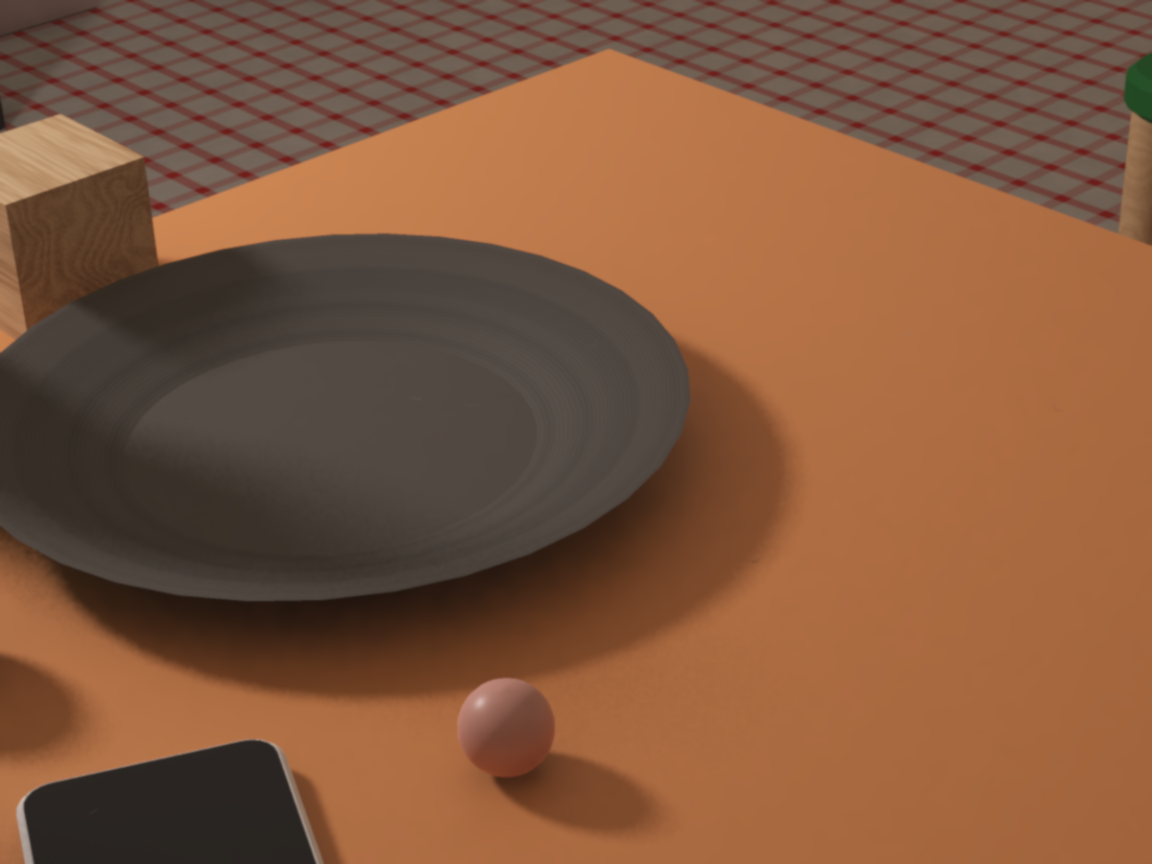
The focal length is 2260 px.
**Along the viewing direction, how far away is the spot at pixel (550,145)?**
Roughly 96.3 centimeters.

**Tell me if the block at pixel (67,218) is farther away than the ball at pixel (506,727).**
Yes.

**How long would a straight line from the block at pixel (67,218) to the plate at pixel (331,417) be?**
Looks like 13.1 centimeters.

**What's the camera's distance to the plate at pixel (331,417)?**
Roughly 76.2 centimeters from the viewpoint.

